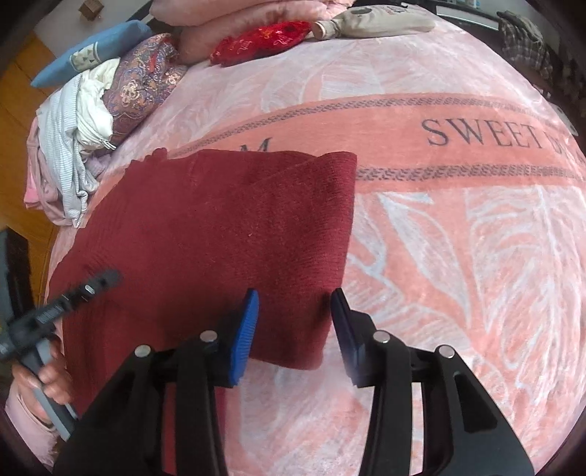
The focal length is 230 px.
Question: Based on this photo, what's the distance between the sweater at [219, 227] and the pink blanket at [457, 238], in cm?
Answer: 19.6

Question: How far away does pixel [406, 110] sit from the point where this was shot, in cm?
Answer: 20.0

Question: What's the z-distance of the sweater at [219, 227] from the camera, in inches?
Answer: 7.3

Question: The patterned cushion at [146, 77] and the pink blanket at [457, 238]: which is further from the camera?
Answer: patterned cushion

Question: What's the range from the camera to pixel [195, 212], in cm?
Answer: 21.0

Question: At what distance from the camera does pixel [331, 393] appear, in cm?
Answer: 13.0

